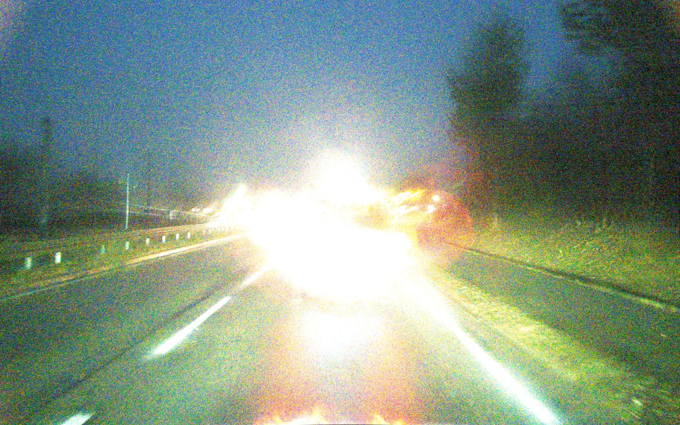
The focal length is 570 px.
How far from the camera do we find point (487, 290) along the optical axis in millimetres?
10213

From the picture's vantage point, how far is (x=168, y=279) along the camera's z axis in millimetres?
12650

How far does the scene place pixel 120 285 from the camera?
38.0ft

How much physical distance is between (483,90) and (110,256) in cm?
1952

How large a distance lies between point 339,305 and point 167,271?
6930mm

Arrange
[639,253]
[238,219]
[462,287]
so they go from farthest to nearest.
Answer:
[238,219], [639,253], [462,287]

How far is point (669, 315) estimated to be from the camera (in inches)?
327

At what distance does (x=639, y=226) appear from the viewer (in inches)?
635

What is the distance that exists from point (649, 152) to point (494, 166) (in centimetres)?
1347

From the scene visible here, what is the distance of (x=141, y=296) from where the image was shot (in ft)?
32.9

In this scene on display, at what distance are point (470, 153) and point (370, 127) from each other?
113ft

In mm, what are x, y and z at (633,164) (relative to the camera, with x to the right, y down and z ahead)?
(8499, -1267, 16912)

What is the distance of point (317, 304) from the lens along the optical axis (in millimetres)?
9083

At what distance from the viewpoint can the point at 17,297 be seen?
9881 mm

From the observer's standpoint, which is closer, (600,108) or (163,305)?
(163,305)

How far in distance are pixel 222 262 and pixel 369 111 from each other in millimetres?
11164

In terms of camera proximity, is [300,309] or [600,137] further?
[600,137]

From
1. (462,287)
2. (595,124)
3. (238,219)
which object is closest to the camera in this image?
(462,287)

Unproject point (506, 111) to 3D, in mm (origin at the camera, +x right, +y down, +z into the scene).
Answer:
(8196, -4752, 29170)

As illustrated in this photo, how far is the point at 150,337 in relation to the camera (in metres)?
7.08

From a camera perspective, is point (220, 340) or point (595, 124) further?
point (595, 124)

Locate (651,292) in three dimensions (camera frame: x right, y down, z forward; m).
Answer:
(6.20, 1.60, 11.61)

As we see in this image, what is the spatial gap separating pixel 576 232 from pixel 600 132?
3788 millimetres
